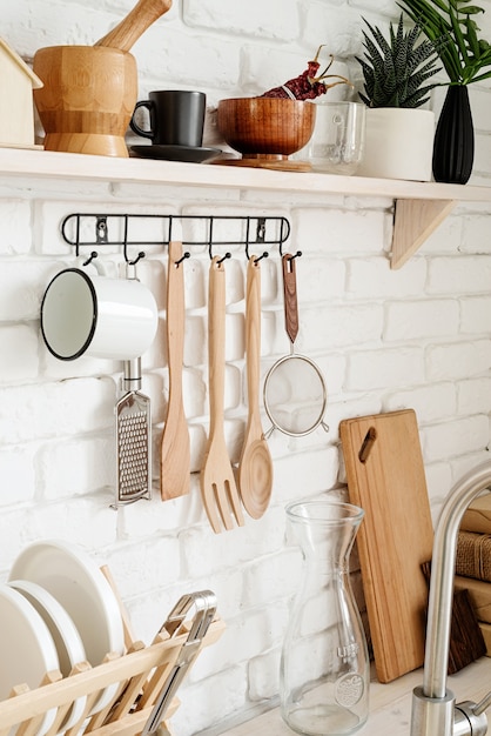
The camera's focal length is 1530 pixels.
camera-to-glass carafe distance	1.85m
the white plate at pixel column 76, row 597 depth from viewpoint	1.48m
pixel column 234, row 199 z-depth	1.70m
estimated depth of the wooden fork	1.69m
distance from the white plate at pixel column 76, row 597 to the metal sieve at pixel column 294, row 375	0.42m
